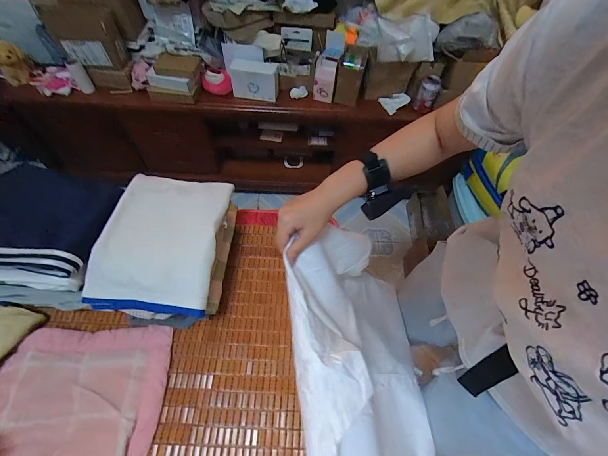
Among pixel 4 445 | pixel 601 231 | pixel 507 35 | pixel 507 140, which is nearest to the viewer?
pixel 601 231

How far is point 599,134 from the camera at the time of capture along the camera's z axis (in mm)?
176

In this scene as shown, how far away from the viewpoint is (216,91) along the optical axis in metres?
1.065

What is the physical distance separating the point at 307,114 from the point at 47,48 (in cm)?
96.7

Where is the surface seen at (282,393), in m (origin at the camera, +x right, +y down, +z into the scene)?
(-0.048, 0.364, 0.643)

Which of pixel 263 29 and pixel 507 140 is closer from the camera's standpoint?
pixel 507 140

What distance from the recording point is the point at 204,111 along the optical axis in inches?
43.51

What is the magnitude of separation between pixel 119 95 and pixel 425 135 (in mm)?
1142

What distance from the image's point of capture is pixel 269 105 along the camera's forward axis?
108.0cm

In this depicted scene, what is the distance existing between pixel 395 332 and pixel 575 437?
0.386 meters

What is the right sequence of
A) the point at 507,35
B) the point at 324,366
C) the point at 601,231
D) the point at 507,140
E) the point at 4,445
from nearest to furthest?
the point at 601,231
the point at 507,140
the point at 324,366
the point at 4,445
the point at 507,35

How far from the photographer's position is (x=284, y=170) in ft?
4.719

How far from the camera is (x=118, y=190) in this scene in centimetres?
72.8

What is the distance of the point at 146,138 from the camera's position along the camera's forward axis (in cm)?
126.3

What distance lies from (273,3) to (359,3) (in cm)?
33.4

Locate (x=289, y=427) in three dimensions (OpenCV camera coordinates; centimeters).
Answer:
(-3.0, 41.6, 61.0)

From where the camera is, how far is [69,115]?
1171 mm

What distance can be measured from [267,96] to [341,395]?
996 mm

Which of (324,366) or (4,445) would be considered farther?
(4,445)

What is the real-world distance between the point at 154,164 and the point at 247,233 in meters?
0.832

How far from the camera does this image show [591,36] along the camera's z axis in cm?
17.3

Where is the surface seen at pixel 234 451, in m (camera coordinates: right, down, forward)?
(-0.141, 0.453, 0.594)

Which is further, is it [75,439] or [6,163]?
[6,163]
